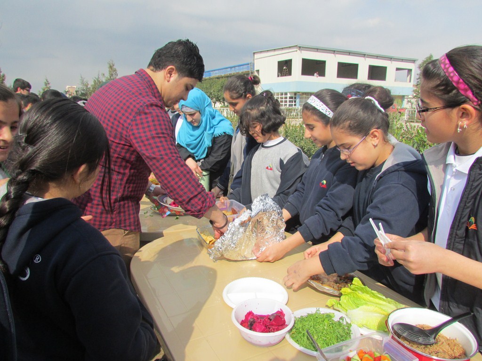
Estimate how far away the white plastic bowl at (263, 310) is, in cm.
124.6
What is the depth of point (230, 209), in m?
2.738
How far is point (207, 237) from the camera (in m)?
2.034
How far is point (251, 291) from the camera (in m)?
1.530
